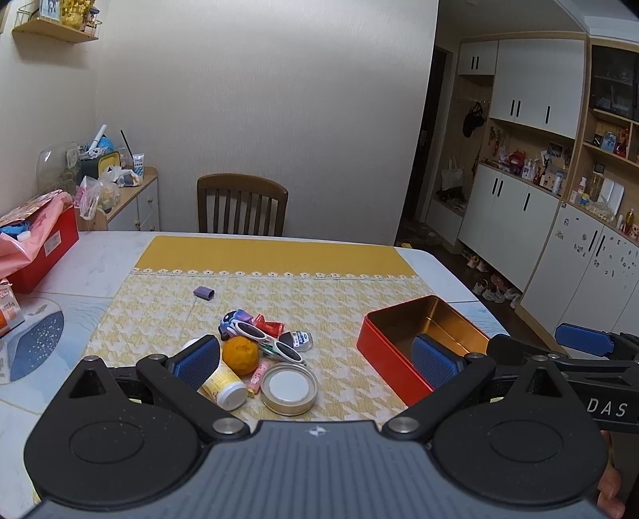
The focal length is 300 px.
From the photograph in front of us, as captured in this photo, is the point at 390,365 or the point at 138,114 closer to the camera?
the point at 390,365

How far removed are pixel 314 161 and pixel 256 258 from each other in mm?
847

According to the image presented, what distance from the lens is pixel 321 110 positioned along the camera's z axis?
125.7cm

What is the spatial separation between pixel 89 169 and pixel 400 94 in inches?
56.17

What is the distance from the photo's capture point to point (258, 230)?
1.372m

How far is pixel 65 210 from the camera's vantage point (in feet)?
1.829

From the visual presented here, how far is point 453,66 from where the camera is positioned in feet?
8.062

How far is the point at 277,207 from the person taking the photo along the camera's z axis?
4.166 feet

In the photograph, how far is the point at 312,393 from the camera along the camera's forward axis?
1.205 feet

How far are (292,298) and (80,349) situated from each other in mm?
409

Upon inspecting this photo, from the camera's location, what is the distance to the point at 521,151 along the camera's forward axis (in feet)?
7.089

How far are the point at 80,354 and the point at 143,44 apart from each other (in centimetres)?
132.8

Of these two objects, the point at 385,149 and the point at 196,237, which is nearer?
the point at 196,237

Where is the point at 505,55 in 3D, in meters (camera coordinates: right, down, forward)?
(1.690, -1.884, 1.754)

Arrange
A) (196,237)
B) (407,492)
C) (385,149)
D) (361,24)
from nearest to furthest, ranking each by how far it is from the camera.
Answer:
1. (407,492)
2. (196,237)
3. (361,24)
4. (385,149)

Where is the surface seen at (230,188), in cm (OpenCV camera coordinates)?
(-39.4, -35.4, 129.7)

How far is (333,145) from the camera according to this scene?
1352 mm

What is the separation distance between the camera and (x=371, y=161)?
1425 millimetres

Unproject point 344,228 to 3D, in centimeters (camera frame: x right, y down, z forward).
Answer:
(14.8, -20.3, 158.3)

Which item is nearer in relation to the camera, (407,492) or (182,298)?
(407,492)

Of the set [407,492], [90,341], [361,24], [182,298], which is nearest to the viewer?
[407,492]

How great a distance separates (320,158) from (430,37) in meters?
0.904

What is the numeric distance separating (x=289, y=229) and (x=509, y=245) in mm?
1814
